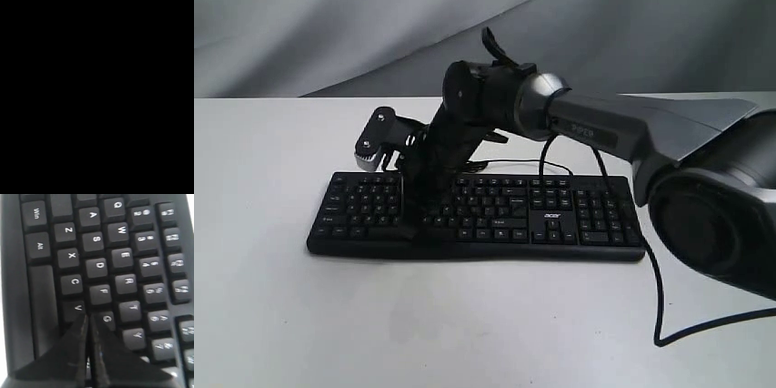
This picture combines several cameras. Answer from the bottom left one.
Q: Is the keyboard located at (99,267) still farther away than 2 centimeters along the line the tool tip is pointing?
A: yes
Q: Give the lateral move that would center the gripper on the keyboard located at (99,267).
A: Around 0.8 centimeters right.
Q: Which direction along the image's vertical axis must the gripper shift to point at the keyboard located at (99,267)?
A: The gripper should go up.
